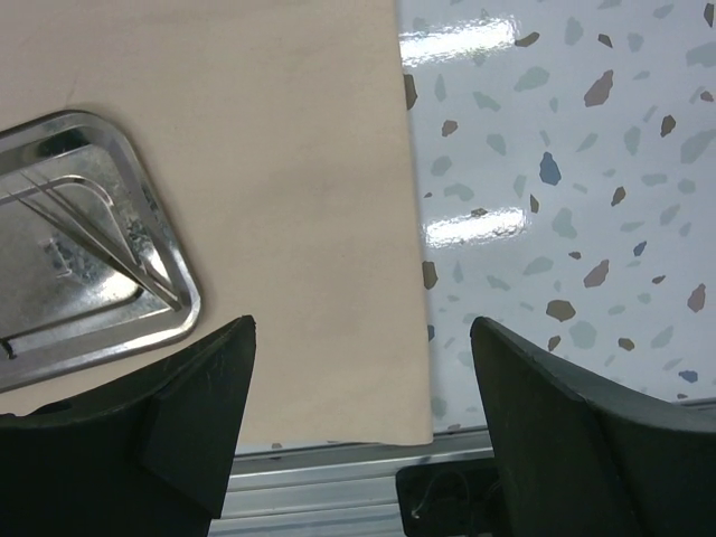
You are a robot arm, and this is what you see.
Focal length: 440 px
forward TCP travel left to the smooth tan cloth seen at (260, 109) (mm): 169
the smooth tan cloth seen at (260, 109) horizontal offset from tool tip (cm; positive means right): -6.5
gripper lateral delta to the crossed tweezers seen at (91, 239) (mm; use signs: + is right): -188
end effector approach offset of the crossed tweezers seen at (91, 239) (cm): 12.7
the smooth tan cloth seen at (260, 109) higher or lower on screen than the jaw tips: higher
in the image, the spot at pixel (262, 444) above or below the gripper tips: below
